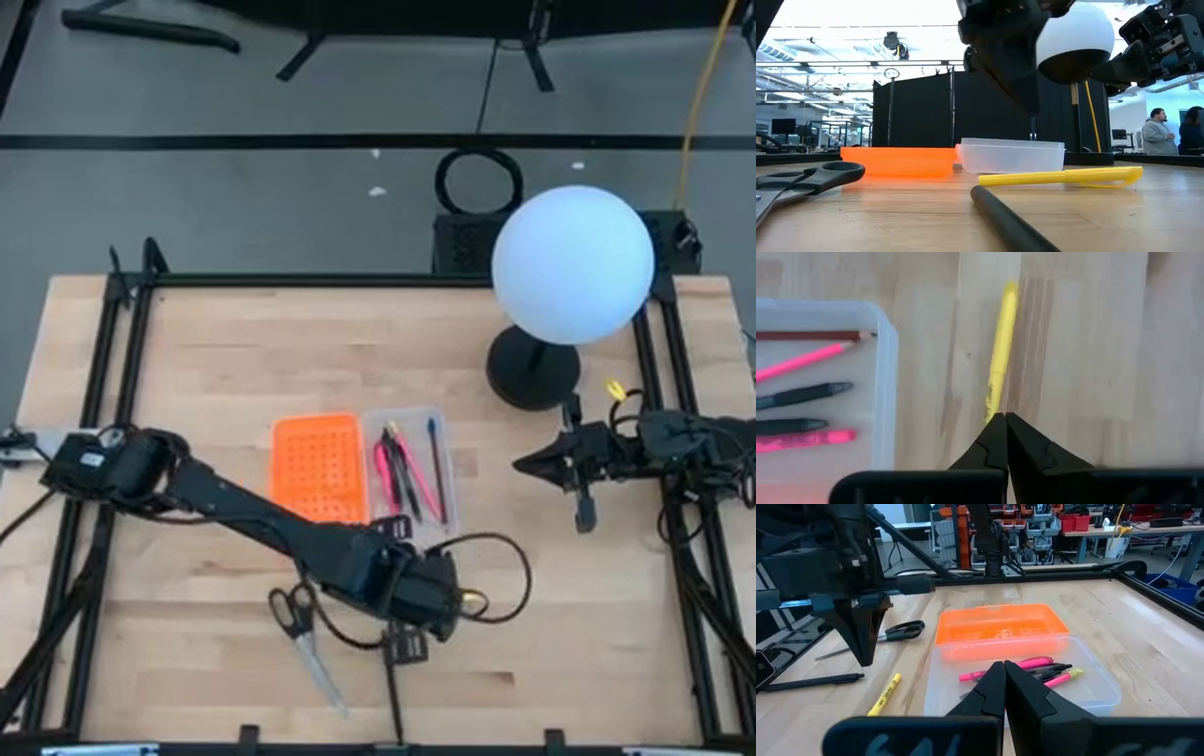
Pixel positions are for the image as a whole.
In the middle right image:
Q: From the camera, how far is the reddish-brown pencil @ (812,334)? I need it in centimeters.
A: About 16 cm
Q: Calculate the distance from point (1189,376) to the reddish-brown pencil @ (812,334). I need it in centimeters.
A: About 26 cm
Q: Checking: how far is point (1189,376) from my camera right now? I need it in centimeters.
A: About 15 cm
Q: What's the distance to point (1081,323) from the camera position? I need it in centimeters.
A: About 16 cm
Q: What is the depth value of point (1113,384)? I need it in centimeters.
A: About 15 cm
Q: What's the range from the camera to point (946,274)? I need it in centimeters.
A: About 16 cm
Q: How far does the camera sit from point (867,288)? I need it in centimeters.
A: About 16 cm
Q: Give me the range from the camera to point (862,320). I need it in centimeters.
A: About 16 cm
